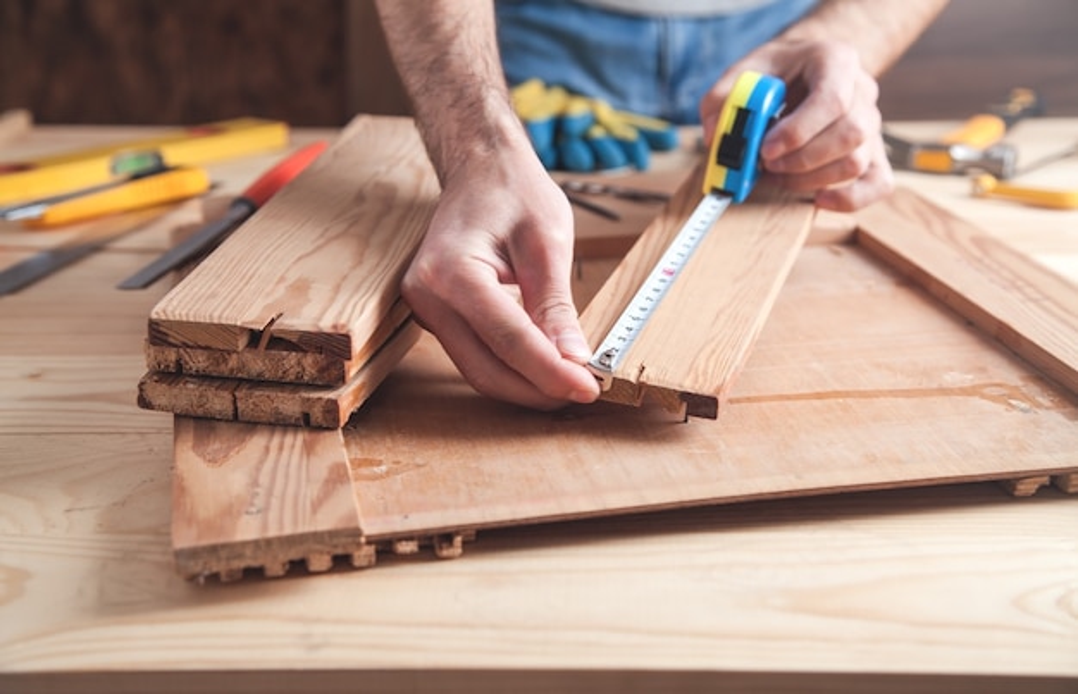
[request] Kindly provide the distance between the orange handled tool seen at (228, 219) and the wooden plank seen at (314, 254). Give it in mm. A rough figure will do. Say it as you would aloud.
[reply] One hundred eighty-three millimetres.
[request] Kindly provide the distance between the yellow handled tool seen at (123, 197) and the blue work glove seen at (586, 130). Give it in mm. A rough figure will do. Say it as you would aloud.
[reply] Three hundred sixty-one millimetres.
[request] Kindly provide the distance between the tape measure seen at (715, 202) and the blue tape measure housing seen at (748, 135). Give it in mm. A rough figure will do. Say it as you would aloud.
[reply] Forty-eight millimetres.
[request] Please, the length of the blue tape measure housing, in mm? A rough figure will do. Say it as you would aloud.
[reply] Eighty millimetres.
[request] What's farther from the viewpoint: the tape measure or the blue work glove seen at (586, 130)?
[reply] The blue work glove.
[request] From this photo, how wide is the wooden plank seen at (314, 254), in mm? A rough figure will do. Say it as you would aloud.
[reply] One hundred one millimetres.
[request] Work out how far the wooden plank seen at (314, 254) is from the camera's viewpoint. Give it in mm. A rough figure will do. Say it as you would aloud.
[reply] Nine hundred ninety-seven millimetres.
